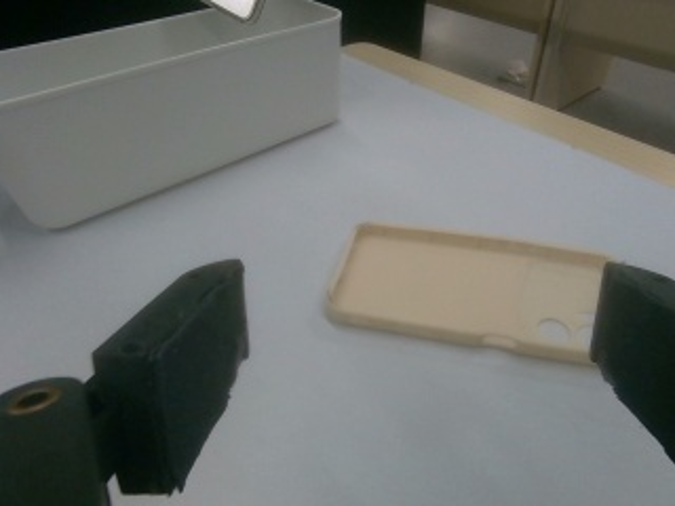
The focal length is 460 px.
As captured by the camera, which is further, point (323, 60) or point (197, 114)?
point (323, 60)

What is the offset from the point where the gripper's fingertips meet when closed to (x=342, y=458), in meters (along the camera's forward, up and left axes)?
(0.092, -0.085, 0.017)

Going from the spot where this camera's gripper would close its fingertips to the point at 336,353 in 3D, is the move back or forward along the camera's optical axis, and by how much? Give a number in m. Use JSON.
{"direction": "forward", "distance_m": 0.134}

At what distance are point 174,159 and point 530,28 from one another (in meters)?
1.690

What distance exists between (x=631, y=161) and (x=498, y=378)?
0.975 feet

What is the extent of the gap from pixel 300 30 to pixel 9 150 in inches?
8.26

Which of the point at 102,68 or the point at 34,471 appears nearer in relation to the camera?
the point at 34,471

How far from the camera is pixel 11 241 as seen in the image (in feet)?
1.082

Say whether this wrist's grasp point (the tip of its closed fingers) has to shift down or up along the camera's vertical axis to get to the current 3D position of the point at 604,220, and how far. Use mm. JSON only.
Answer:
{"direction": "up", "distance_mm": 30}

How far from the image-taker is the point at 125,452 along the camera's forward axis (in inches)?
2.72

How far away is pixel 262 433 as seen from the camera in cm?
21.5

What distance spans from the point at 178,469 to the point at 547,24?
1879mm

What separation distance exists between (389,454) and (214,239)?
0.188m

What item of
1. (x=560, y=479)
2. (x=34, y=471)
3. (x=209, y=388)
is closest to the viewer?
(x=34, y=471)

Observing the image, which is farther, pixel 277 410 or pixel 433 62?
pixel 433 62

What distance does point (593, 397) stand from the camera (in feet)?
0.695

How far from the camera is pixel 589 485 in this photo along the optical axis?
183 millimetres

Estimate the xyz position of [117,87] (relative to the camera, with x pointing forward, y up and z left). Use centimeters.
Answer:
(30.2, 10.5, 13.9)

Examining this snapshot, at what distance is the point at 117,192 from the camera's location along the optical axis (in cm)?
33.9

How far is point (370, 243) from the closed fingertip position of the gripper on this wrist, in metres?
0.195

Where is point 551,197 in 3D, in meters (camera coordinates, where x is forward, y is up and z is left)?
(0.332, 0.042, -0.162)

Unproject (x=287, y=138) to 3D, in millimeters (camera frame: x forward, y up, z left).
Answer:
(405, 100, 42)

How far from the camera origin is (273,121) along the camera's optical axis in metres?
0.385

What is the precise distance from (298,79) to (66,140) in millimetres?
172

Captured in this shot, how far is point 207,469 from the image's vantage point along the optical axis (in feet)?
0.673

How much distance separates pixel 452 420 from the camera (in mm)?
211

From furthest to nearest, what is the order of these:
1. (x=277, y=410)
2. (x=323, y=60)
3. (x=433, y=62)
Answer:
1. (x=433, y=62)
2. (x=323, y=60)
3. (x=277, y=410)
